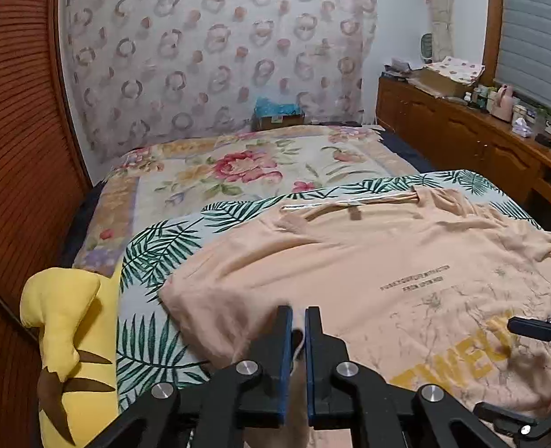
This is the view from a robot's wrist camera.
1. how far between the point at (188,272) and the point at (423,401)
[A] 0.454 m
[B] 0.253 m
[B]
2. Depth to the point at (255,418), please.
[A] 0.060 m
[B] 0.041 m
[A]
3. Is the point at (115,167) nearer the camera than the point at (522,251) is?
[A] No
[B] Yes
[A]
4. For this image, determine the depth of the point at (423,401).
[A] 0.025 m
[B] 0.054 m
[B]
